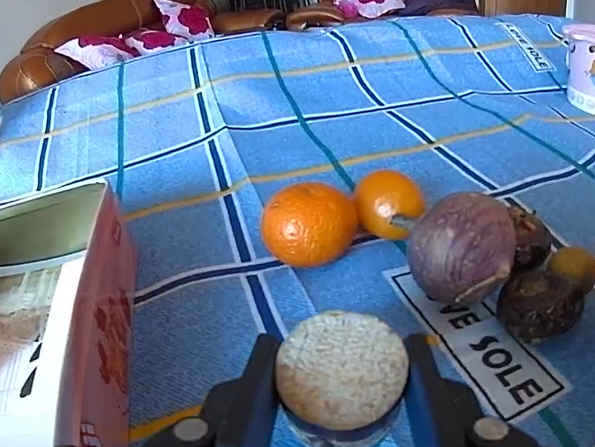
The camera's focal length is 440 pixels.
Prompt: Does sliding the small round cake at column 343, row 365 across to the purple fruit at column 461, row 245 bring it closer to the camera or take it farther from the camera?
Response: farther

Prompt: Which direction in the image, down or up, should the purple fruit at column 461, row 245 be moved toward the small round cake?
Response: down

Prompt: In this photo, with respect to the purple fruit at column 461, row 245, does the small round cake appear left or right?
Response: left

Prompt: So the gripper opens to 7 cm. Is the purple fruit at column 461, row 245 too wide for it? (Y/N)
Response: N

